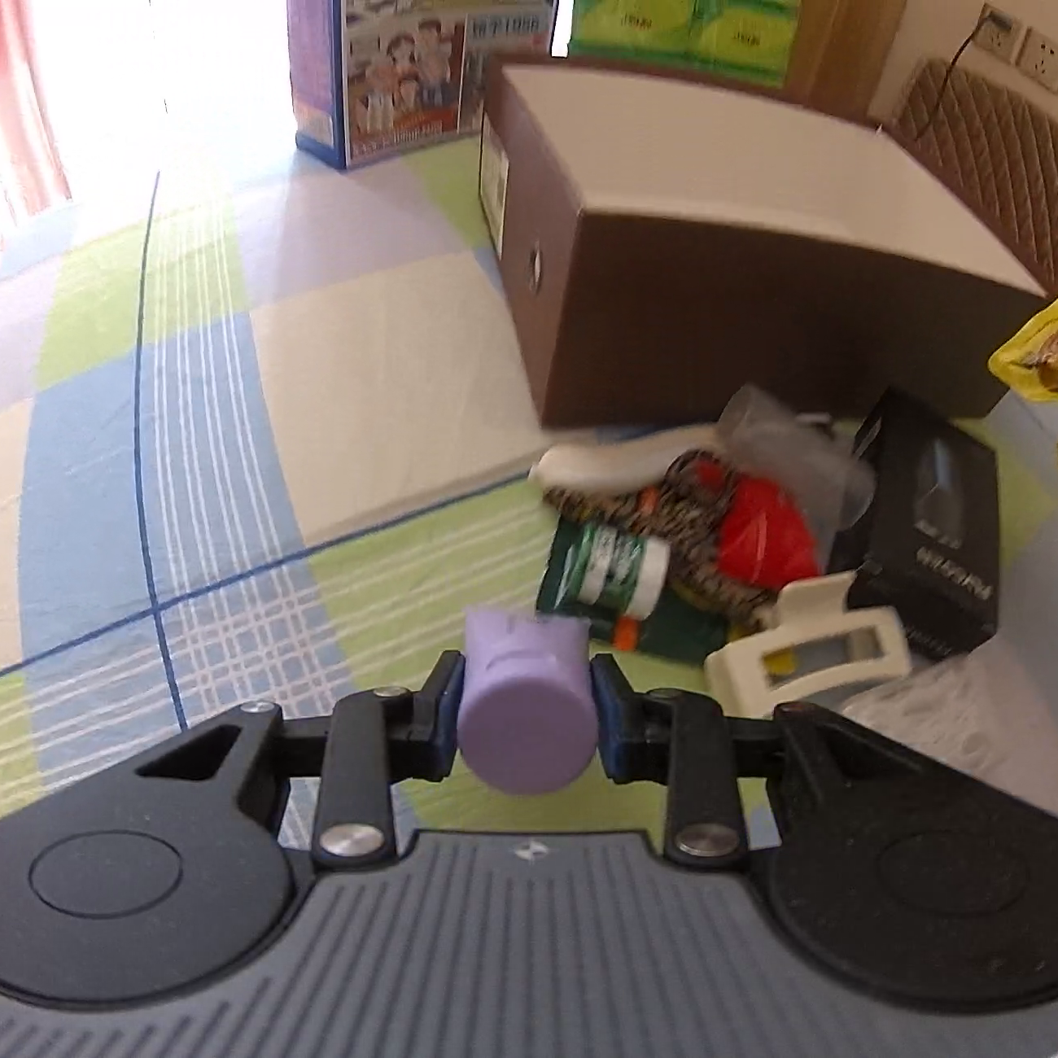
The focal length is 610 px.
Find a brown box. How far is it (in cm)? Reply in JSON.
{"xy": [689, 240], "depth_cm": 20.4}
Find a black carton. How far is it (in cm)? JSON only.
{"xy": [924, 545], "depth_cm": 22.6}
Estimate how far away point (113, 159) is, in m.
0.439
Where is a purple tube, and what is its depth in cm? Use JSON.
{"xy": [526, 721], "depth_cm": 10.9}
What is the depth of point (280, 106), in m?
0.505
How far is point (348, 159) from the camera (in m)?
0.413
